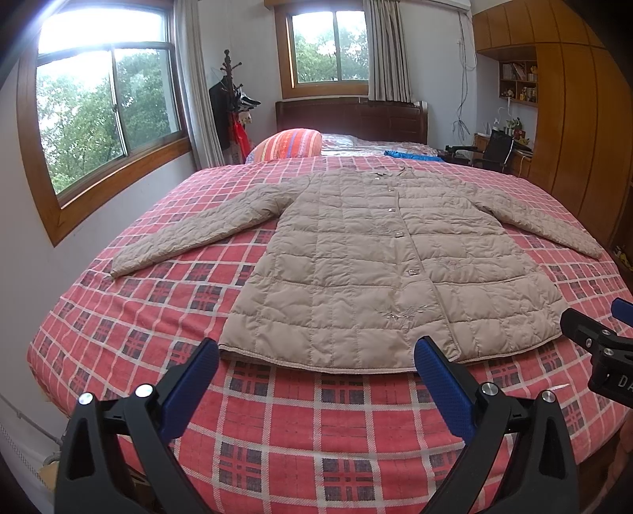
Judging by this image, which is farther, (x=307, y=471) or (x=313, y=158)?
(x=313, y=158)

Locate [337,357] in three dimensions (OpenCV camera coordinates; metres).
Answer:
(0.020, 0.086, 0.222)

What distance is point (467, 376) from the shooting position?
0.07 m

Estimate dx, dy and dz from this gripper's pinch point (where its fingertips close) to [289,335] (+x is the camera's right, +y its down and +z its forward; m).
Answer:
(-0.027, 0.035, 0.111)

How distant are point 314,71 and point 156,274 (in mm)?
3136

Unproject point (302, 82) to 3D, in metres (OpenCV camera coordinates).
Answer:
(-0.184, -2.345, 2.396)

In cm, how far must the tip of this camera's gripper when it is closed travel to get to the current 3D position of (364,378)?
12.4

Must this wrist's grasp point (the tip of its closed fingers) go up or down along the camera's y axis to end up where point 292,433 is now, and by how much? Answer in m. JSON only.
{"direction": "down", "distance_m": 0.112}

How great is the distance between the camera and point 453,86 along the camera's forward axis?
200.7 centimetres

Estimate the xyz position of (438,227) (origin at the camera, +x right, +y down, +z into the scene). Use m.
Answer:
(0.215, -0.072, 0.385)

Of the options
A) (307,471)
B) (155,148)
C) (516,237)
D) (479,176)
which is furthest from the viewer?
(155,148)

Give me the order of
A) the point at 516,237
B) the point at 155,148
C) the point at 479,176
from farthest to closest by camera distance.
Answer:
the point at 155,148 > the point at 479,176 > the point at 516,237

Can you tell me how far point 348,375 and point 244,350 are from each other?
10.6cm

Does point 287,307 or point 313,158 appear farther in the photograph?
point 313,158

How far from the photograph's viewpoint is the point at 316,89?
94.46 inches

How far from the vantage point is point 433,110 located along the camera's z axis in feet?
7.42

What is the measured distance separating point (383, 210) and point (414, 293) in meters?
0.22

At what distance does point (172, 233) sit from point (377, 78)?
2.85 meters

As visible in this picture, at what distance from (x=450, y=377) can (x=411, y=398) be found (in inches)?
6.05

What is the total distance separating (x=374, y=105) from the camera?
232.7cm

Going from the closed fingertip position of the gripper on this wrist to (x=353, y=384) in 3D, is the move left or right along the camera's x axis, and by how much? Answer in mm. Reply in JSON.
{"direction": "right", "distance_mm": 36}

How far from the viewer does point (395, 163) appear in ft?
2.45

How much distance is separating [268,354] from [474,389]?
19.5 cm

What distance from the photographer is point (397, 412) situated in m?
0.19

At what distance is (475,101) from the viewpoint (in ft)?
6.69

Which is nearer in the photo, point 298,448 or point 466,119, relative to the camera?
point 298,448

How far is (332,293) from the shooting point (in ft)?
0.95
